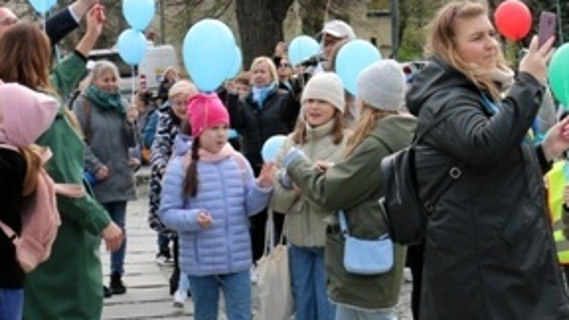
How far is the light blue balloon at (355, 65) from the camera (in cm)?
743.0
